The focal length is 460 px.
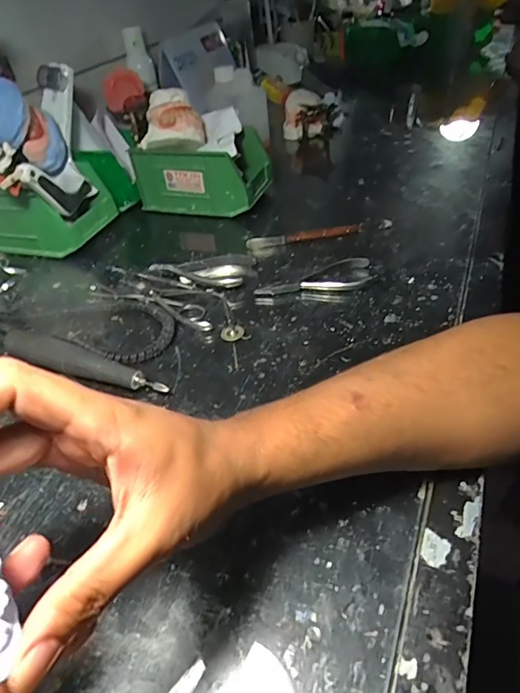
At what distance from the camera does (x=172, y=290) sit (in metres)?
0.497

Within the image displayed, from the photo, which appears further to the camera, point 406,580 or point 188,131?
point 188,131

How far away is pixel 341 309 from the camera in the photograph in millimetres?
452

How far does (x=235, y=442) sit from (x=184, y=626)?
112mm

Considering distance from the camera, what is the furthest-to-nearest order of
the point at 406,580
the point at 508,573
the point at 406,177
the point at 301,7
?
the point at 301,7 > the point at 508,573 > the point at 406,177 > the point at 406,580

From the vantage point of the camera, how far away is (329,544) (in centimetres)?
28.1

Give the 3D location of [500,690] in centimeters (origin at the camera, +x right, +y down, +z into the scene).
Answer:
(23.7, 34.0, 45.5)

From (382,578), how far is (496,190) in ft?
1.763

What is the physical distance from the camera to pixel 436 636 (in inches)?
9.48

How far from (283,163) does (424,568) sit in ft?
2.586

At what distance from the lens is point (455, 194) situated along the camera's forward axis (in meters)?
0.605

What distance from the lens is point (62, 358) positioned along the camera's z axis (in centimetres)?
40.6

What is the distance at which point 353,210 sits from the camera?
24.55 inches

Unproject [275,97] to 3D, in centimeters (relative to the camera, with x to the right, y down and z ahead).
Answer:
(3.6, -56.2, 104.3)

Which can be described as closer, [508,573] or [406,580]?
[406,580]

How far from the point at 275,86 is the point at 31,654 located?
3.737 ft

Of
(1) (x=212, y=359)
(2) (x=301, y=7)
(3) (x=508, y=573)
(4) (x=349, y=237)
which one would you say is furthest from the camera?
(2) (x=301, y=7)

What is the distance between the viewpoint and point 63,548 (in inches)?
11.63

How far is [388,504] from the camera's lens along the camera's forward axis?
30.0 centimetres

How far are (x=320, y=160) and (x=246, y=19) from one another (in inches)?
19.98

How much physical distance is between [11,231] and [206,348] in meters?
0.345

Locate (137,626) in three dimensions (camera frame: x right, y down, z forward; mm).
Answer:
(-68, 156, 257)
